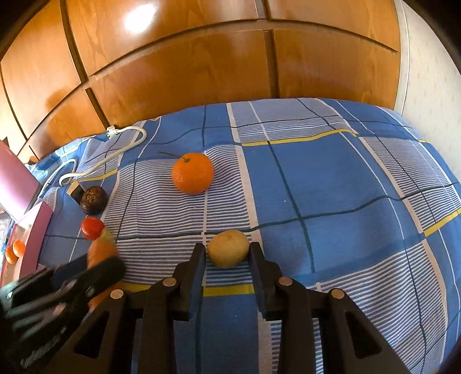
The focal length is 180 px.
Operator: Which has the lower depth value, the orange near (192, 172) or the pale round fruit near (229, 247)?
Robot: The pale round fruit.
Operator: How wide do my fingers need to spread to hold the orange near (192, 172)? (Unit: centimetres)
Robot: 3.9 centimetres.
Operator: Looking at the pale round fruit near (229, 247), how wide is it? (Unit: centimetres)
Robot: 2.8 centimetres.
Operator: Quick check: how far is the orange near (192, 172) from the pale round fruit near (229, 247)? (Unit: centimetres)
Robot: 7.5 centimetres.
